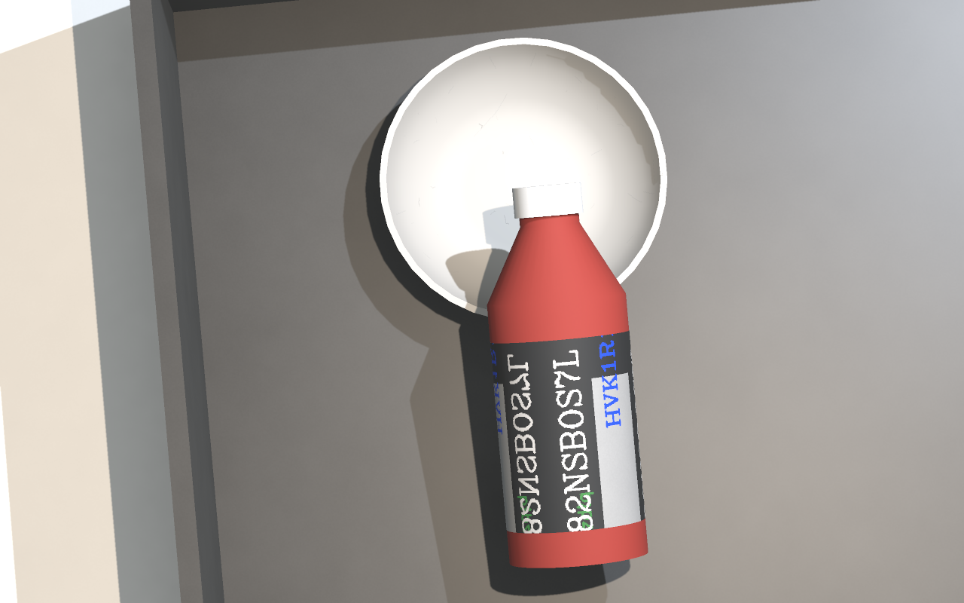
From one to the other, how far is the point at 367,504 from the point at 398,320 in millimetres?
85

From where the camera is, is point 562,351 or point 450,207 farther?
point 450,207

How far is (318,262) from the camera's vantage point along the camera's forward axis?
4.835 ft

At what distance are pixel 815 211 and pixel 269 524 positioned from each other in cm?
28.6

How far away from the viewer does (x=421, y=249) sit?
1.454 meters

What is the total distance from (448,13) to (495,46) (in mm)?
47

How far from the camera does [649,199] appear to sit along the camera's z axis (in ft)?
4.764

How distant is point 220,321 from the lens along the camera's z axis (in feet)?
4.823

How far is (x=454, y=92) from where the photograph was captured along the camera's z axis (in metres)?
1.466

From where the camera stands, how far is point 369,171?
148.0 centimetres

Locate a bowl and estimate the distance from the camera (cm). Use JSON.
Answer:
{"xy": [516, 141], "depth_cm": 147.7}

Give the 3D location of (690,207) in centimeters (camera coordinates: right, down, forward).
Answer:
(9.5, -4.3, 147.7)

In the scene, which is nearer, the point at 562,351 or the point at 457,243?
the point at 562,351

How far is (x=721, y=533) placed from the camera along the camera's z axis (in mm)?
1457

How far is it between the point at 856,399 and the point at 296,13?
1.021 ft

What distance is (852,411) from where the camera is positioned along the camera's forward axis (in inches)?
57.64

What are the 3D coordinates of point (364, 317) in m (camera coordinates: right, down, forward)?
(-0.054, 0.007, 1.470)
